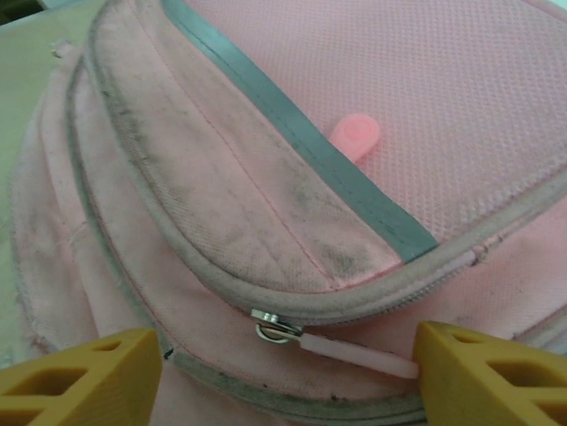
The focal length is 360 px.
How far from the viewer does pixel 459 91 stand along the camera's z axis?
0.110 m

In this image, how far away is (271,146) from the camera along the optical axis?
0.348ft

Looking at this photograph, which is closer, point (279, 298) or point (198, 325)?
point (279, 298)

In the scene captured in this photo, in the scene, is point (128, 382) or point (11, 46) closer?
point (128, 382)

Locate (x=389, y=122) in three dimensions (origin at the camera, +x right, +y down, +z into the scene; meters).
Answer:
(0.033, -0.028, 0.111)

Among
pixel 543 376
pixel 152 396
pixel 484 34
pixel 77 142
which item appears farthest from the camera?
pixel 77 142

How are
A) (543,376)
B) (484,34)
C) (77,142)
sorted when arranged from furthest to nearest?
(77,142) > (484,34) > (543,376)

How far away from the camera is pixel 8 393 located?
0.064 m

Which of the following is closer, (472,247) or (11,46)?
(472,247)

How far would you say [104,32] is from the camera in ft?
0.538

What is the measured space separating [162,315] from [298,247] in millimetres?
54

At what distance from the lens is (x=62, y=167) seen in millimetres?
159

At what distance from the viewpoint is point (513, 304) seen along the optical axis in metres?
0.095

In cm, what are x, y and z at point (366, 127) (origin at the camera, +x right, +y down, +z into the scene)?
(2.5, -2.6, 11.0)

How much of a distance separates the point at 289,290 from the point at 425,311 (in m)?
0.037

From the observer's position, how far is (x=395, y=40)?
12.4 centimetres

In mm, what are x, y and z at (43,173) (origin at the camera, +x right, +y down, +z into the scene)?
(-115, -19, 169)

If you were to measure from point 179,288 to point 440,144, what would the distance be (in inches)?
3.57

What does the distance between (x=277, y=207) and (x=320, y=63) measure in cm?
6.2

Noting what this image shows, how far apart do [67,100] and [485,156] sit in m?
0.185

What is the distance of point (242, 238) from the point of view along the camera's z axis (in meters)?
0.096

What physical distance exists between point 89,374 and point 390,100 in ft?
0.356

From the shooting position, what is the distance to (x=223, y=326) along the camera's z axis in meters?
0.108
